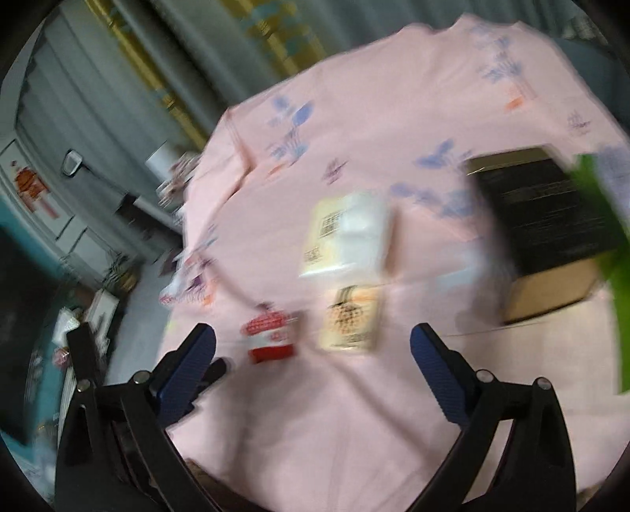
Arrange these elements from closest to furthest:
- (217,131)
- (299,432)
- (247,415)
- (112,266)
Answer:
1. (299,432)
2. (247,415)
3. (217,131)
4. (112,266)

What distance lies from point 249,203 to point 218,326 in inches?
12.00

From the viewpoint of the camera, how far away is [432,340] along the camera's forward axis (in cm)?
9.0

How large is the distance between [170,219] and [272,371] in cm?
128.1

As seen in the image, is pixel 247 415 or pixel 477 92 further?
pixel 477 92

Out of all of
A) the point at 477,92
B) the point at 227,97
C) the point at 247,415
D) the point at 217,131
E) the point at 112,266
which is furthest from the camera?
the point at 112,266

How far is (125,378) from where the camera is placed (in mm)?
1153

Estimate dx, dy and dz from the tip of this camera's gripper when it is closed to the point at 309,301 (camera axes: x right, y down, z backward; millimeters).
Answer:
(-10, 20, -177)

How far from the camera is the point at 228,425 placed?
9.31 inches

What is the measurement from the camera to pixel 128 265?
1.757 m

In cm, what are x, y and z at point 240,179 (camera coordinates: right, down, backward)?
(-21.4, -21.9, -63.6)

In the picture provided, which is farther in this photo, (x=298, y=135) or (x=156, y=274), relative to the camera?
(x=156, y=274)

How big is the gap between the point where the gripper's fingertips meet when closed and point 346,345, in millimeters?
106

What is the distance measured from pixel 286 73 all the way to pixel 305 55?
111 millimetres

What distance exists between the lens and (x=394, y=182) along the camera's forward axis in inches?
13.62

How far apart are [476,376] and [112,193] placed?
202.0 centimetres

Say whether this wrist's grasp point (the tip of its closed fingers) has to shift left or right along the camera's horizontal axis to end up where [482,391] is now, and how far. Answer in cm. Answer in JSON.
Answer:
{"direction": "right", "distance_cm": 5.4}

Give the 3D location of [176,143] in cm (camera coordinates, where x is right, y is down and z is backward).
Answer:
(-75.3, -61.7, -104.2)

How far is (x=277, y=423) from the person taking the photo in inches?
8.58

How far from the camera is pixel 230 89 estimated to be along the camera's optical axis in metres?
0.821

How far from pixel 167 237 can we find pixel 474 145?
1.451m

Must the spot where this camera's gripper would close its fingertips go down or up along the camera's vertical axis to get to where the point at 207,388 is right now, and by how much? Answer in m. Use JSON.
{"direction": "down", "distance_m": 0.070}

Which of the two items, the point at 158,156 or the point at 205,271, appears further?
the point at 158,156

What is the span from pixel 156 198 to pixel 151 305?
770 mm

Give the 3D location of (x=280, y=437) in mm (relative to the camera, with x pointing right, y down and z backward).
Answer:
(-38, 194, -205)

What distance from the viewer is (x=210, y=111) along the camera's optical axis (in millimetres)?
877

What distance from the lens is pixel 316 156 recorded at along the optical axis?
0.527m
